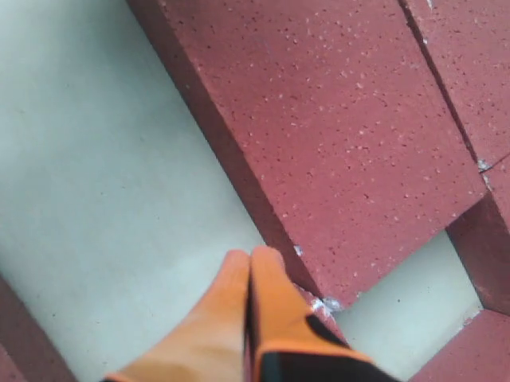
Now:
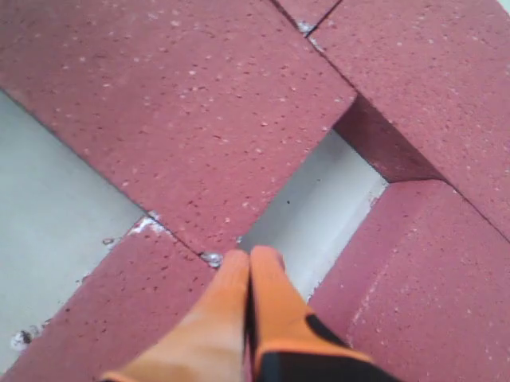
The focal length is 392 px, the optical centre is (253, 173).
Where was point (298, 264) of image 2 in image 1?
[390, 361]
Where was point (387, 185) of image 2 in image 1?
[481, 309]
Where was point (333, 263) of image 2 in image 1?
[419, 368]
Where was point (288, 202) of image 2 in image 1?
[399, 301]
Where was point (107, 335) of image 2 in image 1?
out of view
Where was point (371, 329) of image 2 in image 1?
out of view
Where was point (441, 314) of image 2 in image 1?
out of view
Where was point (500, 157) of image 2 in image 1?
out of view
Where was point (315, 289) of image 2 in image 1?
out of view
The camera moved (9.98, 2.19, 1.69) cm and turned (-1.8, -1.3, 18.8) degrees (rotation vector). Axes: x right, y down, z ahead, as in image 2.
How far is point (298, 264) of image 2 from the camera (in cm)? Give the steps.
Match in image 1: (390, 361)
Lens distortion: small
With the camera's turn undone = (390, 361) rotated by (1.8, 1.3, -18.8) degrees = (449, 293)
Shift in x = 449 - 298 = 151 px
Pixels from centre = 449 - 253 = 196 px
Depth = (focal length * move right - pixels from centre * move ahead) / shift = (392 * 9.98 - 196 * 1.69) / 151 = (3912.16 - 331.24) / 151 = 3580.92 / 151 = 23.7 cm
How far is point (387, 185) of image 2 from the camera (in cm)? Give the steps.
Match in image 1: (481, 309)
Lens distortion: small
With the camera's turn undone = (481, 309) rotated by (1.8, 1.3, -18.8) degrees = (521, 215)
Shift in x = 521 - 387 = 134 px
Pixels from centre = 521 - 253 = 268 px
Depth = (focal length * move right - pixels from centre * move ahead) / shift = (392 * 9.98 - 268 * 1.69) / 134 = (3912.16 - 452.92) / 134 = 3459.24 / 134 = 25.8 cm
